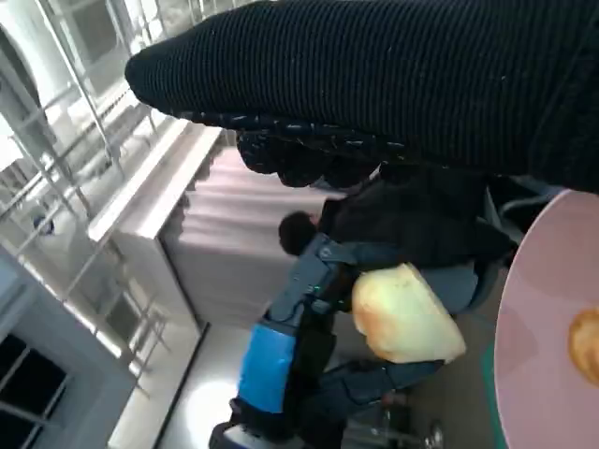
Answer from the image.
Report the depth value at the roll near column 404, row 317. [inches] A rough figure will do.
7 inches
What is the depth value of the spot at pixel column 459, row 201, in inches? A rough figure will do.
39 inches
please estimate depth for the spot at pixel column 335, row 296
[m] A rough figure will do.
0.20 metres
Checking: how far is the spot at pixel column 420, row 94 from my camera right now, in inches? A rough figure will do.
3 inches
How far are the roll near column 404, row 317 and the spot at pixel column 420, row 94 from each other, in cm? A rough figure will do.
13 centimetres
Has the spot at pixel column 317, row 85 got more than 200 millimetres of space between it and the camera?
nope
